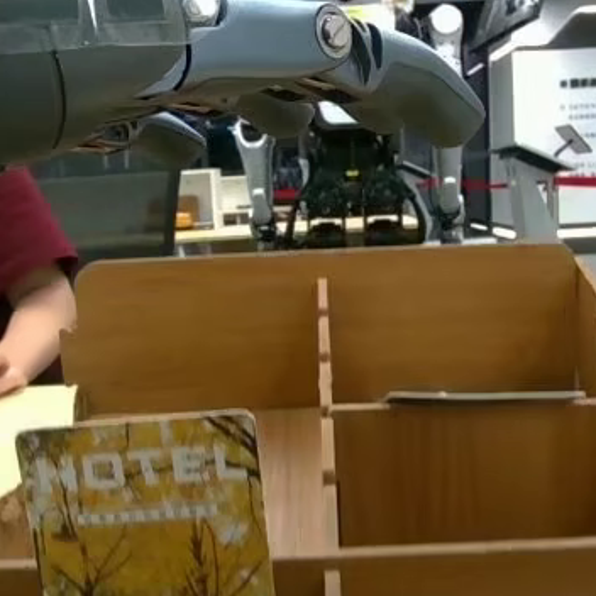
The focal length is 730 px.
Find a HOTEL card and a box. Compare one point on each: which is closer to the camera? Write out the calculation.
HOTEL card: pixel (146, 547), depth: about 16.5 cm
Box: pixel (512, 320), depth: about 27.4 cm
Compare the depths: 16.5 < 27.4
Answer: HOTEL card
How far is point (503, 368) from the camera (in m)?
0.278
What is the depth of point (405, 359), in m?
0.279
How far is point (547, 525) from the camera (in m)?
0.210
